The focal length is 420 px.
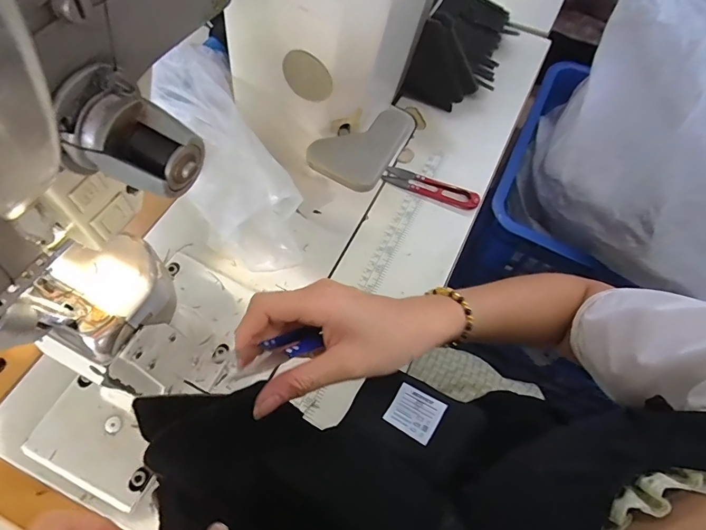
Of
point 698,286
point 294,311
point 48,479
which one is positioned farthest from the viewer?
point 698,286

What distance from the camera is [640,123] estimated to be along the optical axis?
1.424 feet

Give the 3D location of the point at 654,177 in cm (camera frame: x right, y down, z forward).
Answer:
(31.5, -9.1, 43.5)

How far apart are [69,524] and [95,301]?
0.330ft

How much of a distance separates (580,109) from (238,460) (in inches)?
21.48

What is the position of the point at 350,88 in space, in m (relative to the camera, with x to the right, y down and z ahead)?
(-0.003, -0.154, 0.364)

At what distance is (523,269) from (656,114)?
269 millimetres

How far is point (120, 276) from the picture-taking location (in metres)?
0.223

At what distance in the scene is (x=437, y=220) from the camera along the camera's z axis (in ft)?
1.515

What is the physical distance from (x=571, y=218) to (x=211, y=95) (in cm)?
45.8

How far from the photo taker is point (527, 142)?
0.699 m

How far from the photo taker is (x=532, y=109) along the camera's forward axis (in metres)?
0.749

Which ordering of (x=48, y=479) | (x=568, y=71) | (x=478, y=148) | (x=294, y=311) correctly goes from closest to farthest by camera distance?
1. (x=294, y=311)
2. (x=48, y=479)
3. (x=478, y=148)
4. (x=568, y=71)

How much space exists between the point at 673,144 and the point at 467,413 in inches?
14.65

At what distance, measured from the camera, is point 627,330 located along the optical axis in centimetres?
28.9

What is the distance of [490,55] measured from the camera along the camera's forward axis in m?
0.539

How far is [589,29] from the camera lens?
863 mm

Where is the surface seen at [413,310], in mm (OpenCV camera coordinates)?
(42, 32, 292)

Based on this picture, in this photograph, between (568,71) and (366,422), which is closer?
(366,422)

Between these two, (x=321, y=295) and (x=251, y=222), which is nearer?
(x=321, y=295)

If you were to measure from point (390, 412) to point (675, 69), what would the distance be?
0.442 m

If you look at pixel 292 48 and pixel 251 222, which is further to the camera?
pixel 251 222

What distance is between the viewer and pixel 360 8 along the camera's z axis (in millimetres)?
292
